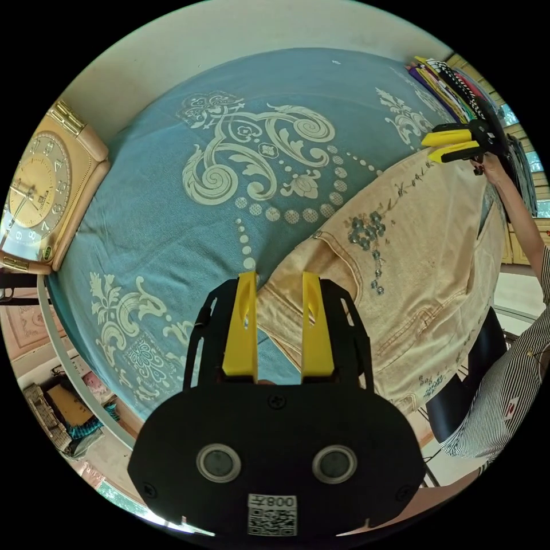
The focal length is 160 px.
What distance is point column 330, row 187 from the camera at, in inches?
9.1 in
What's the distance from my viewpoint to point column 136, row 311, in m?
0.240 m
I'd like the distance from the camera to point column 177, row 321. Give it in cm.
24.6 cm
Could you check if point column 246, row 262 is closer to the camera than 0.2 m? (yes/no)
No
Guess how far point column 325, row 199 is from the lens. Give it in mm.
234 mm
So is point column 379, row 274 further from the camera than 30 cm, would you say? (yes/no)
No
